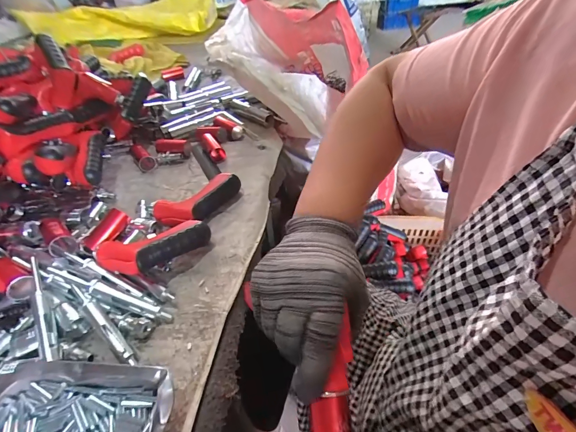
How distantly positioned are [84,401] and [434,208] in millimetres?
897

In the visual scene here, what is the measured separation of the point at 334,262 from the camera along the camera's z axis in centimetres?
22.7

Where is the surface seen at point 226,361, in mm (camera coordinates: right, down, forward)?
(-64, 150, 324)

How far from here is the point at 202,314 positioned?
36.6cm

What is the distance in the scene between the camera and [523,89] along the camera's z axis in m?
0.20

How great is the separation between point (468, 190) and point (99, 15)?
4.934 ft

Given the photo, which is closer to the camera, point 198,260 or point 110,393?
point 110,393

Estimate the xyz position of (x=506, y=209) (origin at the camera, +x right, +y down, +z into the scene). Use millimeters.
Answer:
(138, -4, 197)

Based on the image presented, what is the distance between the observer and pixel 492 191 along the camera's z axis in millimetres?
221

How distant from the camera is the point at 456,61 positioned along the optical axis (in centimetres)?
25.4

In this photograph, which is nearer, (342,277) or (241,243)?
(342,277)

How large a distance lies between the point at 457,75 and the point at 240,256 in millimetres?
314

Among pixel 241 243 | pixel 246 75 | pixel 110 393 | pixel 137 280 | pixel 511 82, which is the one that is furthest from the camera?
pixel 246 75

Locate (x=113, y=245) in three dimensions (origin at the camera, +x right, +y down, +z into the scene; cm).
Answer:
(-22.2, 3.7, 39.9)

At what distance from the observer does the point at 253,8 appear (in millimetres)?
732

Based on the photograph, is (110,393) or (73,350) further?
(73,350)

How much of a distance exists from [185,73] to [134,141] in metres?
0.42

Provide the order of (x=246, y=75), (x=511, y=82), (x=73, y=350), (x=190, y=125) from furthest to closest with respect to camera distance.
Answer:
1. (x=190, y=125)
2. (x=246, y=75)
3. (x=73, y=350)
4. (x=511, y=82)

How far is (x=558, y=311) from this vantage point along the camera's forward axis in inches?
4.52

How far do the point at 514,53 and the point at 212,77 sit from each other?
35.08 inches

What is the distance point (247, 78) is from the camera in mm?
566

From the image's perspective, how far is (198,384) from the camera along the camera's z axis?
303 millimetres

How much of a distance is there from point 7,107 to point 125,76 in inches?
9.12
